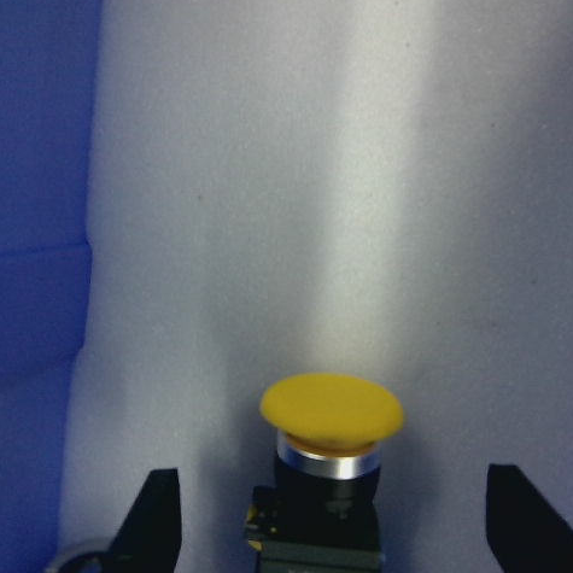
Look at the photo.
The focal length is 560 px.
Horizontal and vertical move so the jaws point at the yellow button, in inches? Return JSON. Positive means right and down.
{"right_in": 0.1, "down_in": -0.9}

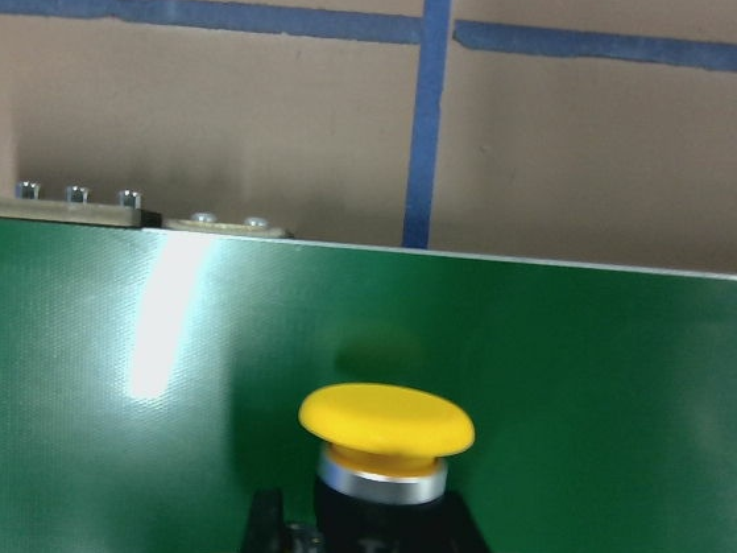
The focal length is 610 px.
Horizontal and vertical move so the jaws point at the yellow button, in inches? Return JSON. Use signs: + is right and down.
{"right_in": 0.1, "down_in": -1.3}

